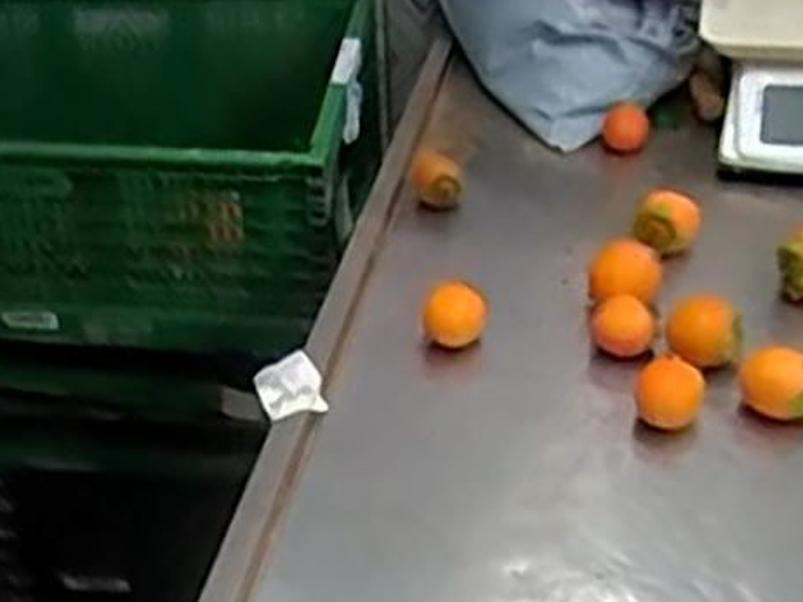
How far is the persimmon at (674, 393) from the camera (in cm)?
74.6
